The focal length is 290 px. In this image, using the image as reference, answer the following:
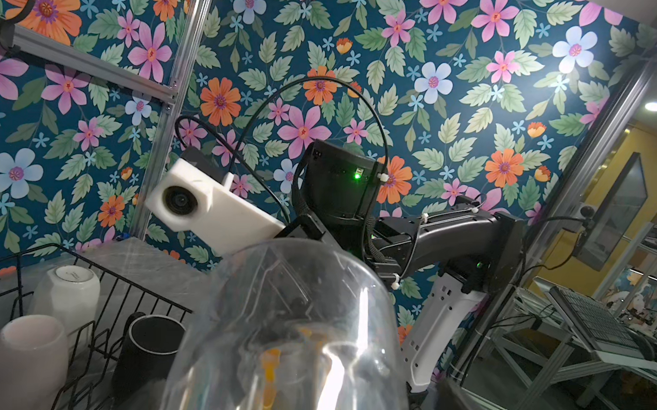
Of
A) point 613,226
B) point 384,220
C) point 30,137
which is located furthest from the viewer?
point 613,226

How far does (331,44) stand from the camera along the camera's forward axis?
76.7 centimetres

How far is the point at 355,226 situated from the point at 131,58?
663 mm

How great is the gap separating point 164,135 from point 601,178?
1105 mm

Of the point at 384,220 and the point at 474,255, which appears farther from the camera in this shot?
the point at 474,255

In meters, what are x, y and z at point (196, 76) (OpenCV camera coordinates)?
(-0.366, -0.325, 0.800)

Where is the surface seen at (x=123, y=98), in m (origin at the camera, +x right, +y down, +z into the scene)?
(-0.474, -0.227, 0.652)

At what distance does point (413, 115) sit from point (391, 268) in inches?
22.27

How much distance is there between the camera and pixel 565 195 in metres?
0.742

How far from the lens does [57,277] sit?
0.362m

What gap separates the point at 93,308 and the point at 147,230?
1.733 ft

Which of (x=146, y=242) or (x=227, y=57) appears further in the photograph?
(x=146, y=242)

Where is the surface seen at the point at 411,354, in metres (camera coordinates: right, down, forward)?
(0.137, 0.238, 0.488)

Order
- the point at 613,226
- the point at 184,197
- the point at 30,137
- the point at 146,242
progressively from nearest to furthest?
the point at 184,197 < the point at 30,137 < the point at 613,226 < the point at 146,242

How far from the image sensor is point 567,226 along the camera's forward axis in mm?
734

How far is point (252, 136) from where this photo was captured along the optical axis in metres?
0.809

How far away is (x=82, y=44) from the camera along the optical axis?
0.519 metres

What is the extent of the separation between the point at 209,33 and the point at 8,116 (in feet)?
1.608

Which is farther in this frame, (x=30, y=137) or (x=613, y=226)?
(x=613, y=226)

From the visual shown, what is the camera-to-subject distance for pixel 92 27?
52.7 cm

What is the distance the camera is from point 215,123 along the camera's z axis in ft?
2.663

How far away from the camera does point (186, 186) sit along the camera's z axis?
0.176m

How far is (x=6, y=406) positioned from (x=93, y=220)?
515 mm
